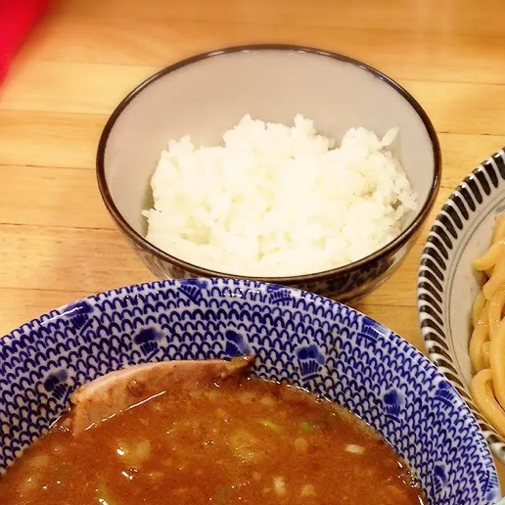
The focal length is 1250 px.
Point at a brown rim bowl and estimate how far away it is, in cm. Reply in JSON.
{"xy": [272, 100], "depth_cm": 49.5}
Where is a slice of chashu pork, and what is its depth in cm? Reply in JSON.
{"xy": [145, 387], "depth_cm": 38.3}
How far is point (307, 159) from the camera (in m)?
0.48
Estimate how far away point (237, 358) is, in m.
0.39
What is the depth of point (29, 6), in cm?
58.1
